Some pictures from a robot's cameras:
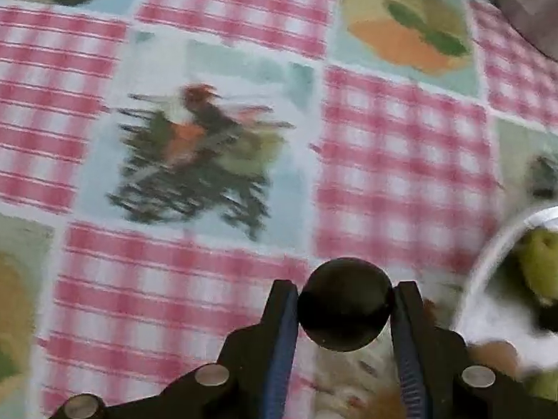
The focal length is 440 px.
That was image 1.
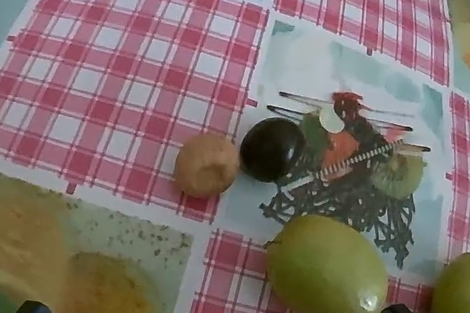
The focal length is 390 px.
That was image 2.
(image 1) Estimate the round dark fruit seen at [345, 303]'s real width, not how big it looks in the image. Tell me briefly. The real-world width of the round dark fruit seen at [345, 303] is close to 2.5 centimetres.
